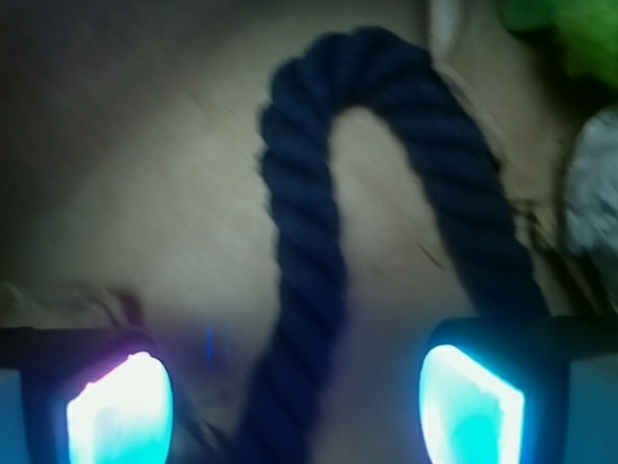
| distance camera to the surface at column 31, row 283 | 9.4 centimeters. |
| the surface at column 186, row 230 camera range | 9.6 centimeters. |
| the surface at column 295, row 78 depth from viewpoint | 9.5 centimeters. |
